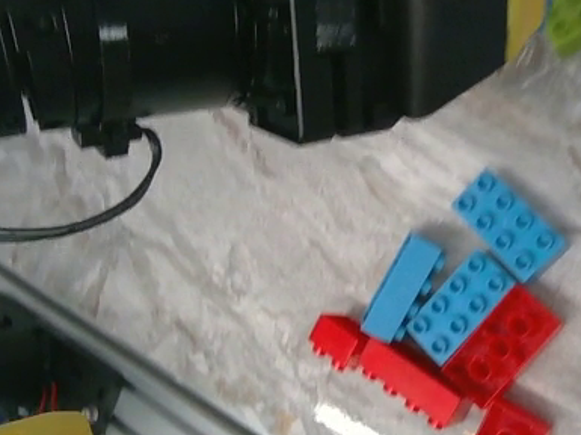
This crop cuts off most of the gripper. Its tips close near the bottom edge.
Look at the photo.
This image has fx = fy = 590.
> Estimate the camera's range to the green brick at (577, 24).
(1) 33.7 cm
(2) 54.1 cm
1
> To get my fingers lined up with the green brick at (577, 24), which way and how far do I move sideways?
(1) 11.7 cm to the left
(2) 11.7 cm to the right
2
> From what the wrist cam shows, up or down to be dead-on the green brick at (577, 24)?
(1) down
(2) up
2
